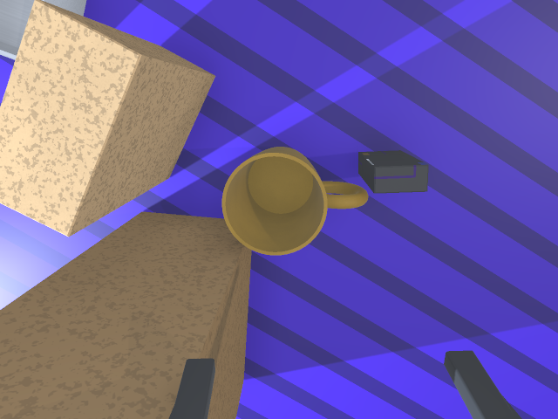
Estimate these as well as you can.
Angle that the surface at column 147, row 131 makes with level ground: 90°
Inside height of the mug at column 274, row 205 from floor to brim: 82mm
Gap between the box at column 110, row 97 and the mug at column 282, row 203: 53mm
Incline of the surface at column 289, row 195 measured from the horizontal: 0°
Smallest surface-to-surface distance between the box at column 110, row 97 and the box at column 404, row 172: 135mm
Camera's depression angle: 75°
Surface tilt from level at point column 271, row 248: 86°
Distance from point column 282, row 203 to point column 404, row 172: 122mm
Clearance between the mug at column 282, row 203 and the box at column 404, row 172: 4mm
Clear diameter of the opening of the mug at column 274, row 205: 67mm
